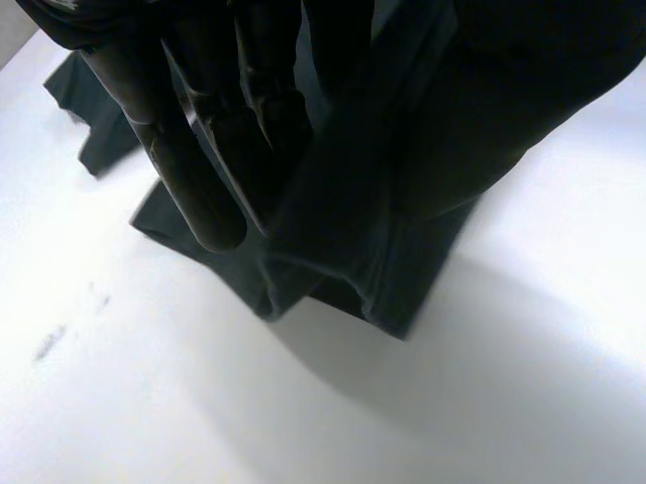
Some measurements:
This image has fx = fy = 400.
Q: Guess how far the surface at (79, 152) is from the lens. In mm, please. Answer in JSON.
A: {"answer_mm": 471}
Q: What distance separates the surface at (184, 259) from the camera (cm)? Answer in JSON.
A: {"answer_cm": 38.4}
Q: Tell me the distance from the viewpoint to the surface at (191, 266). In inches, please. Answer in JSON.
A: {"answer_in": 14.9}
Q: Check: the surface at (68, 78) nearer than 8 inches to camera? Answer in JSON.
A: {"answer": false}
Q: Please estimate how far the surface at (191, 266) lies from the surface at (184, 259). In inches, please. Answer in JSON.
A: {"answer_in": 0.5}
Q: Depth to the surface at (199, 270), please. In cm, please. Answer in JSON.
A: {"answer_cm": 37.6}
